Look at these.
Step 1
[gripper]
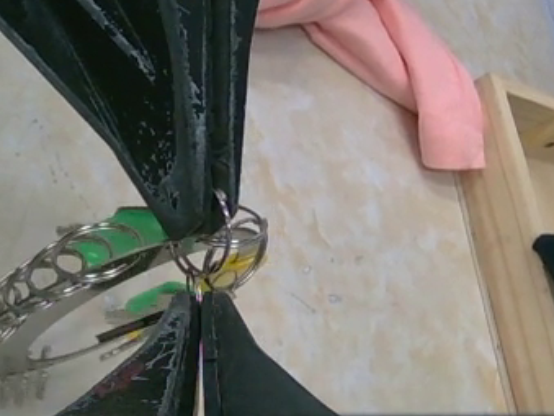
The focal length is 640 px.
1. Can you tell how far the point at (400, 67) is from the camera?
0.479 m
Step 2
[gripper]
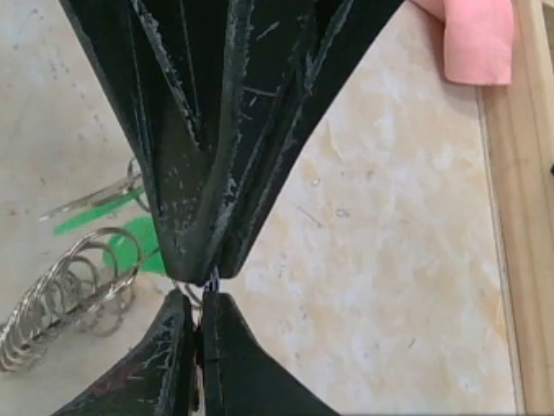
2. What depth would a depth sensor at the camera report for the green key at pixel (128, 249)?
0.289 m
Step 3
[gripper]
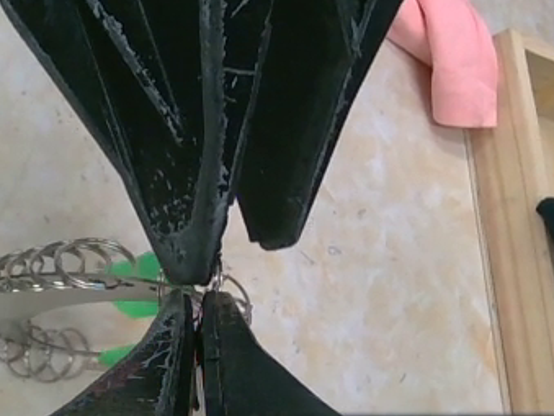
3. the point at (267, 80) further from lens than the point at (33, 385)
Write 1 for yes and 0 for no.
0
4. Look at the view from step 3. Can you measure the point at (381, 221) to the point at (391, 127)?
0.074 m
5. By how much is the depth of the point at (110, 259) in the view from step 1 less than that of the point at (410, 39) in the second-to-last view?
0.303 m
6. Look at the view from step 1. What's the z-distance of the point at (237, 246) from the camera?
0.160 m
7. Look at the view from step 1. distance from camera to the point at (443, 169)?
0.511 m
